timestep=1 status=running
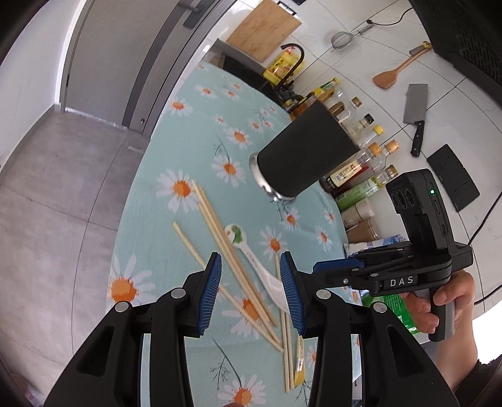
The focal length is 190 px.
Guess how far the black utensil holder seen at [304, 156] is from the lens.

27.3 cm

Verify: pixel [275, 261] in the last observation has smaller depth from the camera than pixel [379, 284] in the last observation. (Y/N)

N

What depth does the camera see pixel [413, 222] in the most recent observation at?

14.5 cm

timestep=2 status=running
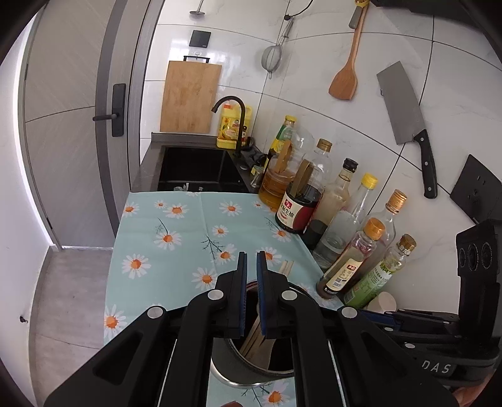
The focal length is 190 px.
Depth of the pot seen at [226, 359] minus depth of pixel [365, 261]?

-19.8 cm

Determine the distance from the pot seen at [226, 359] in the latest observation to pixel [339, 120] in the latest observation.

55.1 cm

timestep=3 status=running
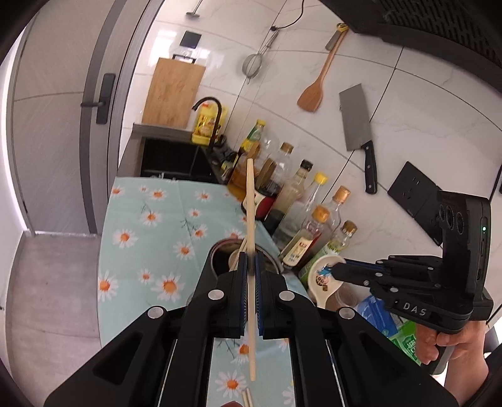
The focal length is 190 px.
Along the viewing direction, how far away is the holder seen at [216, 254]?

26.0 cm

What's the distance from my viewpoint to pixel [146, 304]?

28.2 cm

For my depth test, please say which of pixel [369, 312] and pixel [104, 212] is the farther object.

Pixel [104, 212]

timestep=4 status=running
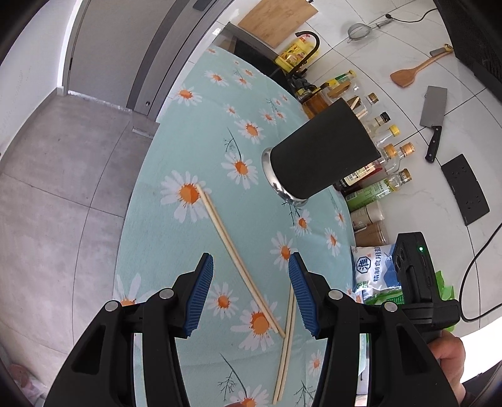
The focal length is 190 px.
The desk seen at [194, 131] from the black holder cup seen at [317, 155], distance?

17.0 cm

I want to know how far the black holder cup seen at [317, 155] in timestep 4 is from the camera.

24.9 cm

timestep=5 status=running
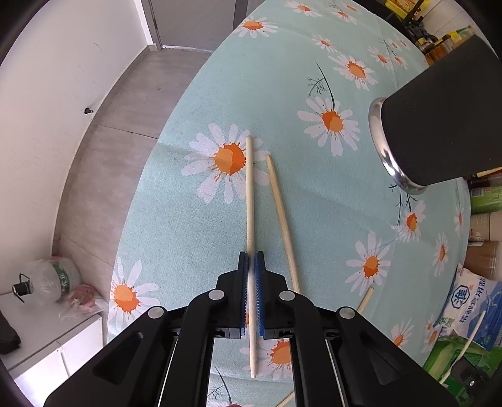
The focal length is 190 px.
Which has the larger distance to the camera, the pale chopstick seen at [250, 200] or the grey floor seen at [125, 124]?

The grey floor

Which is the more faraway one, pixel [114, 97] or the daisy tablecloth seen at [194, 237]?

Pixel [114, 97]

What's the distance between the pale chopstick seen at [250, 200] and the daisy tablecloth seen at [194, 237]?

4.5 cm

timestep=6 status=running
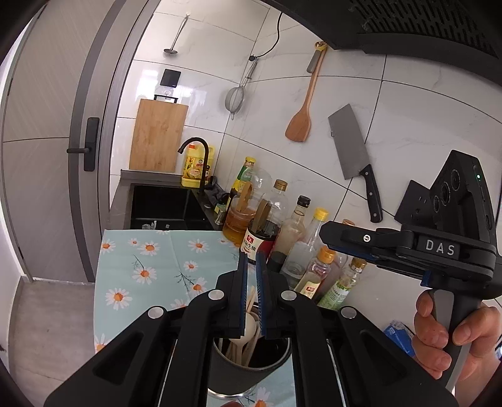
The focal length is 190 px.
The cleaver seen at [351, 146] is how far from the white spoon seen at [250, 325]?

41.7 cm

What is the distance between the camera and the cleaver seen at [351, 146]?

39.5 cm

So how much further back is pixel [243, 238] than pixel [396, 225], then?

32.7 cm

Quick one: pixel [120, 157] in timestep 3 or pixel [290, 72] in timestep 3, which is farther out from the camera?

Pixel [120, 157] in timestep 3

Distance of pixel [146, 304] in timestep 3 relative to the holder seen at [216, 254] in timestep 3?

18.3 cm

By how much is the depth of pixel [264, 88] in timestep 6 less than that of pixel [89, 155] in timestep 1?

19.7 cm

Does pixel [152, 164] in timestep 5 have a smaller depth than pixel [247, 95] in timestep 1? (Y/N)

Y

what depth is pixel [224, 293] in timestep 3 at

8.0 cm

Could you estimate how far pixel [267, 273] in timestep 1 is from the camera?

22.9 cm

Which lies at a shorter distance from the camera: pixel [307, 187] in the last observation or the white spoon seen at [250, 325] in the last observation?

The white spoon seen at [250, 325] in the last observation

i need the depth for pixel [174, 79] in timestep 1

92.7 cm

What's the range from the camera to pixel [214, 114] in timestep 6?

93.5 cm

